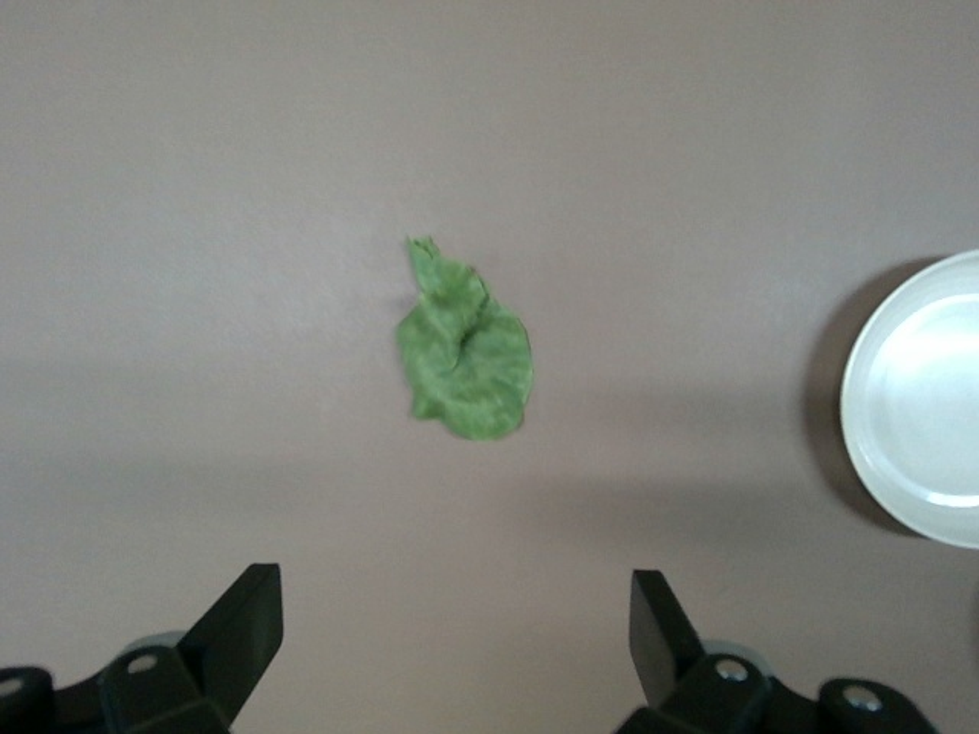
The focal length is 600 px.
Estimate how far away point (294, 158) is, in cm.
41.4
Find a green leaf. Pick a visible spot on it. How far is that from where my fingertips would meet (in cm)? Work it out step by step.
Where the fingertips would meet: pixel (457, 597), depth ~ 16.4 cm
Green leaf: pixel (464, 344), depth ~ 41.1 cm
Ahead = object depth - fingertip depth = 41.1 - 16.4 = 24.7 cm
Right of the fingertips ~ -1.0 cm
Down from the fingertips ~ -8.2 cm
Distance = sqrt(ahead**2 + right**2 + down**2) = sqrt(24.7**2 + (-1.0)**2 + (-8.2)**2) = 26.0 cm
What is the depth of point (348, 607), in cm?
43.6
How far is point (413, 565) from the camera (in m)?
0.43
